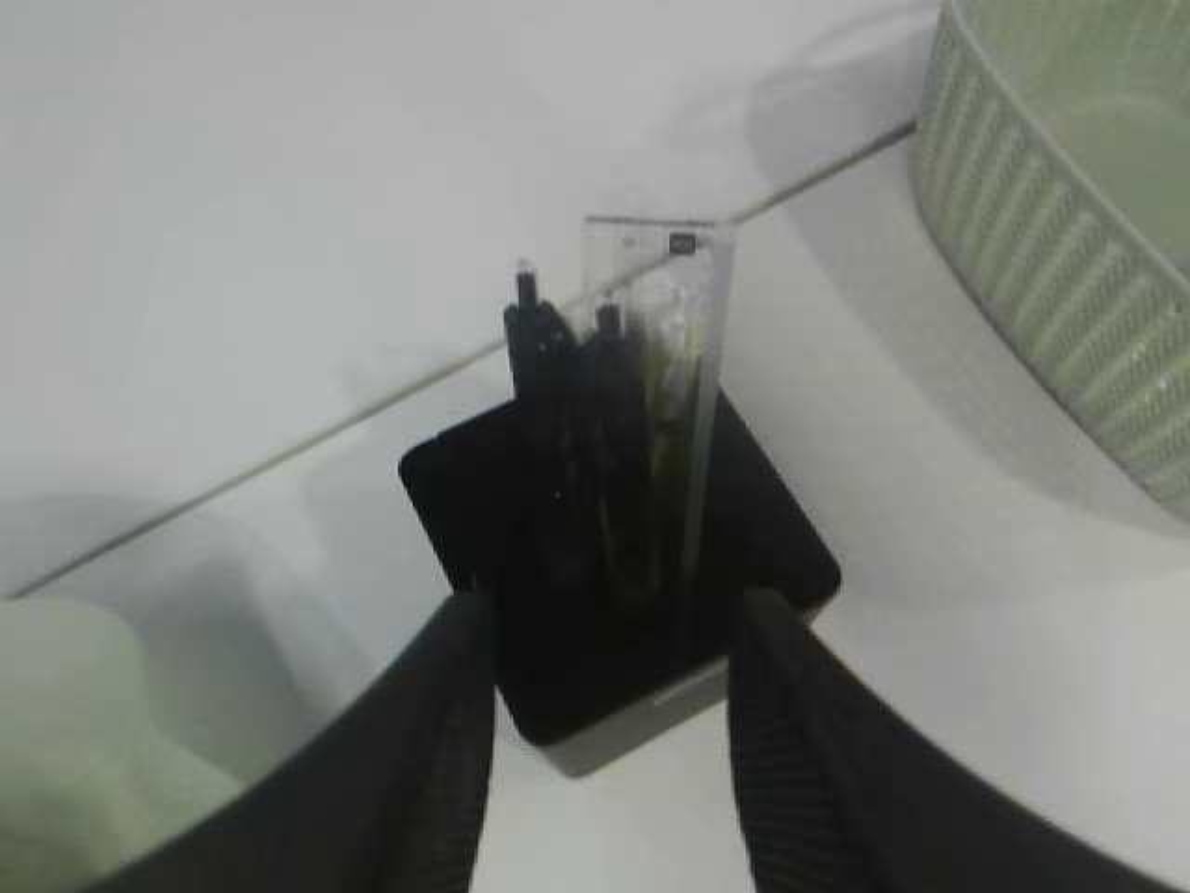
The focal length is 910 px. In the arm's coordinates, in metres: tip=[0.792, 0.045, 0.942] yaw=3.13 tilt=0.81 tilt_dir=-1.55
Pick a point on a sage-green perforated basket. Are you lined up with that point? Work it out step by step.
Sage-green perforated basket: at (1051, 166)
Spot straight below the gripper: (615, 722)
Gap right in the image ≈ 0.119 m
Gap up in the image ≈ 0.148 m
Image right, in the arm's axes = (cos(yaw), sin(yaw)) = (cos(3.13), sin(3.13)) = (-1.000, 0.012)
Image up, in the arm's axes = (-sin(yaw), cos(yaw)) = (-0.012, -1.000)
Move = gap right × image right + gap up × image up = 0.119 × (-1.000, 0.012) + 0.148 × (-0.012, -1.000) = (-0.121, -0.147) m
Goal = tip + move = (0.792, 0.045) + (-0.121, -0.147) = (0.671, -0.102) m
Length of the move = √((-0.121)² + (-0.147)²) = 0.190 m
Lined up (within 0.02 m)? 0.190 ≥ 0.02, so no
